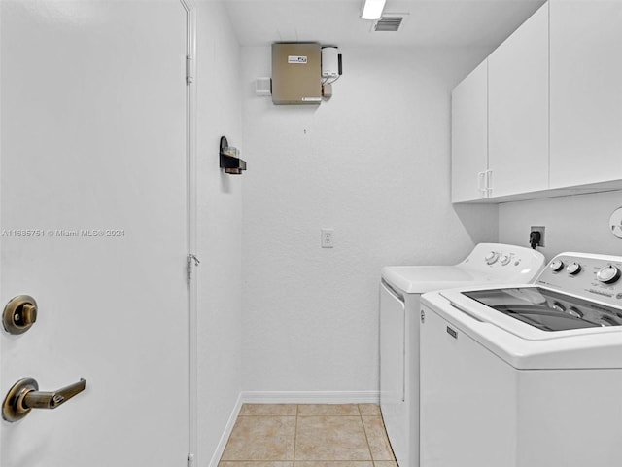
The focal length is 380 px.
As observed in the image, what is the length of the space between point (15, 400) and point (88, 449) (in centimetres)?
29

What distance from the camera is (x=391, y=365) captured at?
2.19 meters

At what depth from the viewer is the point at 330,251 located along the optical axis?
264 centimetres

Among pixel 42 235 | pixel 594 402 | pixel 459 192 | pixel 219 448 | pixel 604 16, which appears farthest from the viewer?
pixel 459 192

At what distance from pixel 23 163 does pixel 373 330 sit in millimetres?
2313

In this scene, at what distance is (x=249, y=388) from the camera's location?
2650 millimetres

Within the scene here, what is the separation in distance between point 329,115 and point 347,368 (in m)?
1.75

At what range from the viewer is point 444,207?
8.63 ft

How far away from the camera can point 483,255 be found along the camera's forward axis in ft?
7.77

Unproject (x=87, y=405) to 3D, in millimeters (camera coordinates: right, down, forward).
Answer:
(-512, 393, 876)

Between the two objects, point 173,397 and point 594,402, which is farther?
point 173,397

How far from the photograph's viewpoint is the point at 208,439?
1819mm

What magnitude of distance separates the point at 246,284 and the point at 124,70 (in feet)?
5.91

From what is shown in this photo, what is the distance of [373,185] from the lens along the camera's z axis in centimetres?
262

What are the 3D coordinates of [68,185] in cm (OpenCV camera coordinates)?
(-52, -10, 81)

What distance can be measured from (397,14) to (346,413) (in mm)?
2464

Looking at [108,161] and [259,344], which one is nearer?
[108,161]

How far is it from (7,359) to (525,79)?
2039 mm

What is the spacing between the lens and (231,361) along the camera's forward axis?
234 cm

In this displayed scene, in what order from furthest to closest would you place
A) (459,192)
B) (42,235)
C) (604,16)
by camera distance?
(459,192), (604,16), (42,235)

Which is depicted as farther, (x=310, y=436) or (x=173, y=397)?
(x=310, y=436)

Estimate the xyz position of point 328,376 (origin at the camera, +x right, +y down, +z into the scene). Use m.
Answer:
(0.13, 0.99, 2.66)

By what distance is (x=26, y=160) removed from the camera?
0.70 meters
